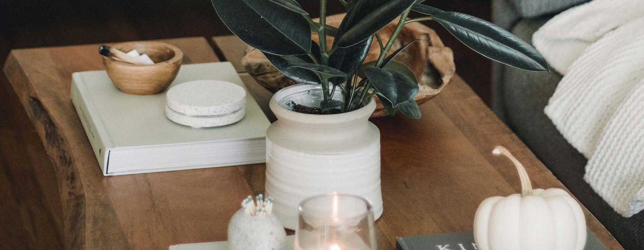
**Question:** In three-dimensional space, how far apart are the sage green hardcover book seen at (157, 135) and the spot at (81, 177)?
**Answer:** 0.11 m

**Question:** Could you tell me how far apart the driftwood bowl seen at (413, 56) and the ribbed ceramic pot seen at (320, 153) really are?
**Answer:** 0.43 m

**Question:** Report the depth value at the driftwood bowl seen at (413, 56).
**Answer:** 1.50 m

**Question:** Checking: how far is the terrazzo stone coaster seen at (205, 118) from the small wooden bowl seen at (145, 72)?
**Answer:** 0.13 m

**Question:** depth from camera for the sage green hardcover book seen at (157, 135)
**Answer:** 1.30 m

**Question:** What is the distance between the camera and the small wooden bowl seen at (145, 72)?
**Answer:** 1.39 m

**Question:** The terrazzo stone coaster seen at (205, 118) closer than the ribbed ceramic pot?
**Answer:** no

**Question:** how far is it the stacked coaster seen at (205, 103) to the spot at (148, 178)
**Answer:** 0.13 m

